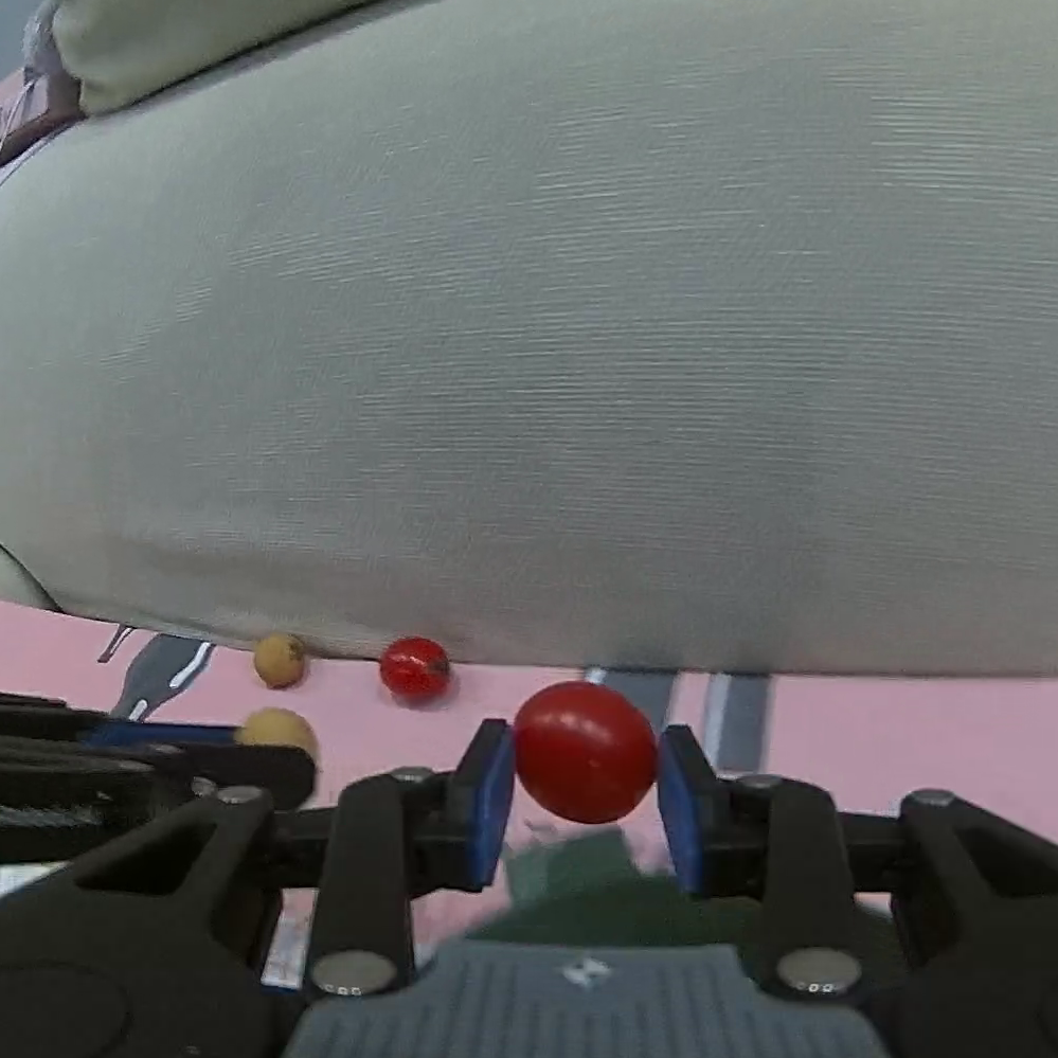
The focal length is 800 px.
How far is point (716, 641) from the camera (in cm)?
31.3
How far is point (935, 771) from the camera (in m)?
0.27
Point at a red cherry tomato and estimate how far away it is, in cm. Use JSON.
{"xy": [586, 748], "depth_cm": 13.3}
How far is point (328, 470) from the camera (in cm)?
31.6
